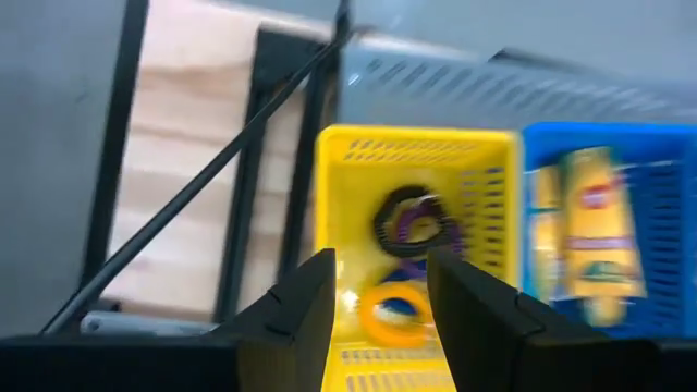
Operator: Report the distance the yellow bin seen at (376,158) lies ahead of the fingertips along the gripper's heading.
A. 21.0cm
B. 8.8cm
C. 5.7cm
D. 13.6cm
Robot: D
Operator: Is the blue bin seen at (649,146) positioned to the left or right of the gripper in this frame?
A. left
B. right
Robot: B
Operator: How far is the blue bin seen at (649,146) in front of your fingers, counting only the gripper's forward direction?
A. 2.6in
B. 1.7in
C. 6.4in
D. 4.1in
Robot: C
